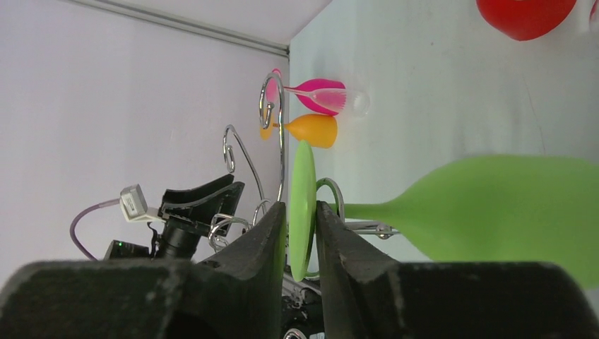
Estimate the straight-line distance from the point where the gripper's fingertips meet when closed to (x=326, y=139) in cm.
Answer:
58.5

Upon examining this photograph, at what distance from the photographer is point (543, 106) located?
14.16 inches

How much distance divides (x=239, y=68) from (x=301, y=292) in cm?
69.7

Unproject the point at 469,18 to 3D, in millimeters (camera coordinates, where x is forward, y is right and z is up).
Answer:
(447, 249, 228)

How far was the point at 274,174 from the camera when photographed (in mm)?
1009

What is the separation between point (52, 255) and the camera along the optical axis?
0.71 meters

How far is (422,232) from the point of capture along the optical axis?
188 mm

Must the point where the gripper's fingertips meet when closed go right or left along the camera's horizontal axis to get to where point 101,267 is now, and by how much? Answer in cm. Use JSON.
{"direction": "left", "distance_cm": 2.2}

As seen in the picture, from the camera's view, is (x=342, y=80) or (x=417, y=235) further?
(x=342, y=80)

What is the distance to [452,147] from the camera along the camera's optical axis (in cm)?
46.1

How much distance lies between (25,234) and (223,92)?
606 millimetres

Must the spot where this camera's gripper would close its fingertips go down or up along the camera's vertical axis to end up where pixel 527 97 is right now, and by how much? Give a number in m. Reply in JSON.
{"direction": "up", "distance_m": 0.108}

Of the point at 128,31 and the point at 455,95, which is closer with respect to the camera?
the point at 455,95

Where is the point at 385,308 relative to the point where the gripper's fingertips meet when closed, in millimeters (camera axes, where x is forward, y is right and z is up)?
(-114, 10, 1)

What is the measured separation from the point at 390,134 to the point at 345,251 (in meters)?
0.53

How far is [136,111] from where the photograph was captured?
0.82 m

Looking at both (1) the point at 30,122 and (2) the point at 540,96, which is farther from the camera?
(1) the point at 30,122

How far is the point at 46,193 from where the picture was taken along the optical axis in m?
0.71

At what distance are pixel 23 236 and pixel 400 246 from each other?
32.48 inches

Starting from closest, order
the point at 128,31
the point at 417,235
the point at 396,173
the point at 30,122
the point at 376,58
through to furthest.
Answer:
the point at 417,235
the point at 396,173
the point at 376,58
the point at 30,122
the point at 128,31

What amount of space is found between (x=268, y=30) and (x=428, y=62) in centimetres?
58.1

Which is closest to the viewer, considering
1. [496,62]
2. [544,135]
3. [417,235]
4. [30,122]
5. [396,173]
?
[417,235]

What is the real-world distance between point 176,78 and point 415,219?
2.830 ft

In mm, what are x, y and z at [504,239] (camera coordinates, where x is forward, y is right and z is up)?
(187, 126, -42)

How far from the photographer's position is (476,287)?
0.107 feet

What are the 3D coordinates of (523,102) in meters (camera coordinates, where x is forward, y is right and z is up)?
(0.378, 0.279, 0.086)

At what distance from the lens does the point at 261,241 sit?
9.1 cm
